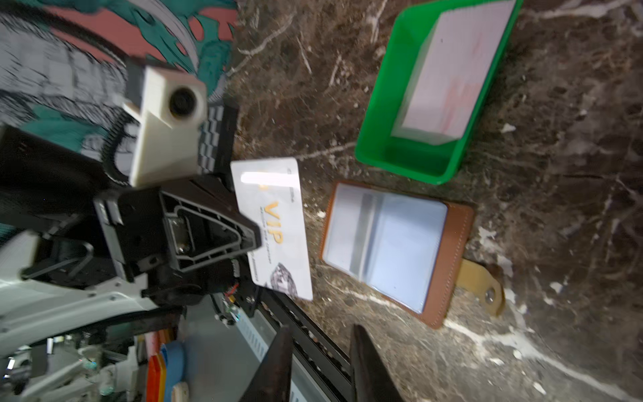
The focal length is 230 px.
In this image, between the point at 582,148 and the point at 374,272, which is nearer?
the point at 582,148

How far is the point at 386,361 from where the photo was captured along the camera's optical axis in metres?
0.23

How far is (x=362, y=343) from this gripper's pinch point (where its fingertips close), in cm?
2.4

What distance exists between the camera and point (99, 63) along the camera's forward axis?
0.48 metres

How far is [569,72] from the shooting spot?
0.509 ft

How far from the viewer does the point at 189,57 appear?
0.58 m

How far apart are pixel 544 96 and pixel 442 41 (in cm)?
8.3

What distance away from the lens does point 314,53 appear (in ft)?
1.15

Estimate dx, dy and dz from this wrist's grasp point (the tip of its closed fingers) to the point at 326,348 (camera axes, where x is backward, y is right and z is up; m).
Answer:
(-0.195, 0.010, -0.118)

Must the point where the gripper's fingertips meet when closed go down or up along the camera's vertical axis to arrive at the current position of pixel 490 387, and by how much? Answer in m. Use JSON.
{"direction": "down", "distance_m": 0.077}

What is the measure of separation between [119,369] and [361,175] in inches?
52.53

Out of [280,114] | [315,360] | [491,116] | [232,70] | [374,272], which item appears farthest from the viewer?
[232,70]

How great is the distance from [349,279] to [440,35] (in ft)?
0.77

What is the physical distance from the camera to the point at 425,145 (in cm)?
22.0

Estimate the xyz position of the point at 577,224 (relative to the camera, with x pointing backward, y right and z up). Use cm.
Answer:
(-14.8, 17.0, -0.9)

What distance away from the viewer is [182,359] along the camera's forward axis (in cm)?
62.9

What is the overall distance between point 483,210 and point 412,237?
60mm

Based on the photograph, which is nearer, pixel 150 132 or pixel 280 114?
pixel 150 132

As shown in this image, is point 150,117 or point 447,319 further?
point 447,319

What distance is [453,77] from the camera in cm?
16.6

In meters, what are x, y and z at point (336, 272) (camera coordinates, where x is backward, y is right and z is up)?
(-0.289, 0.022, -0.076)

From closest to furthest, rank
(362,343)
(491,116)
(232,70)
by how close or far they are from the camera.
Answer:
1. (362,343)
2. (491,116)
3. (232,70)

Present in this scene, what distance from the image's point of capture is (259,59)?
1.563 feet

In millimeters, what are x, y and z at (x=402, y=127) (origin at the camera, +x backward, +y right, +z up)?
(-195, 73, 66)

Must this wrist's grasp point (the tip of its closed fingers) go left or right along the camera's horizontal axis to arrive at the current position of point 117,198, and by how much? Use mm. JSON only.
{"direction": "left", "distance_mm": 128}

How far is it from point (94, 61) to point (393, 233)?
674 mm

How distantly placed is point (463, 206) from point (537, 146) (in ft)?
0.20
